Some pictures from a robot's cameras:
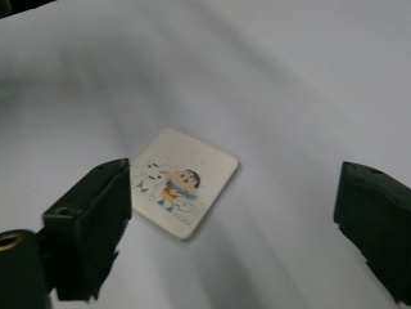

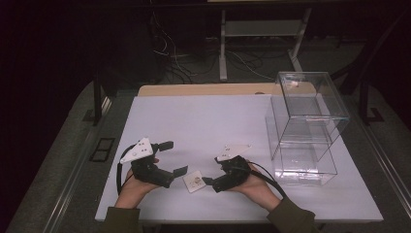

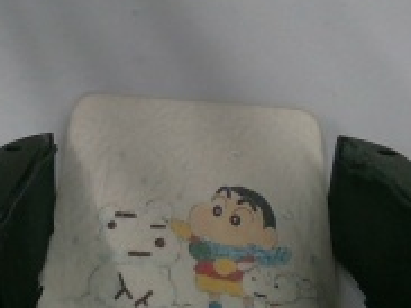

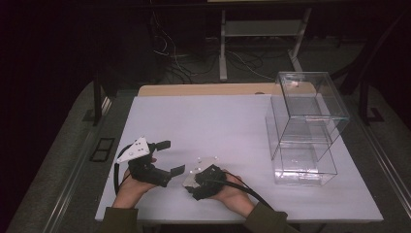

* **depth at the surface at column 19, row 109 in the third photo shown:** 11.9 centimeters
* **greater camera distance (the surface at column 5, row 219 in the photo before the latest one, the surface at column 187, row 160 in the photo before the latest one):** the surface at column 187, row 160 in the photo before the latest one
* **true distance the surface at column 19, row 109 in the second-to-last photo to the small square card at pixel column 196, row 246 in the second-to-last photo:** 6.4 centimeters
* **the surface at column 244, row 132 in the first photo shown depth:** 18.5 centimeters
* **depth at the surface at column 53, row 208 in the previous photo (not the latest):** 8.5 centimeters
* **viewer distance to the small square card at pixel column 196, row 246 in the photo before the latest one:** 8.3 centimeters
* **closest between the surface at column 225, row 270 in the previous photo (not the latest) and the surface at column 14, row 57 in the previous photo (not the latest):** the surface at column 225, row 270 in the previous photo (not the latest)
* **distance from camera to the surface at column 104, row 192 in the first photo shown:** 6.4 centimeters
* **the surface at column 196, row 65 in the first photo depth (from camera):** 23.1 centimeters
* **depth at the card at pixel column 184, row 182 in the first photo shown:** 16.6 centimeters
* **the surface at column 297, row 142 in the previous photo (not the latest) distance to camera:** 9.5 centimeters
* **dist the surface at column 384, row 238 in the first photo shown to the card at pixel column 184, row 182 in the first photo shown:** 11.3 centimeters
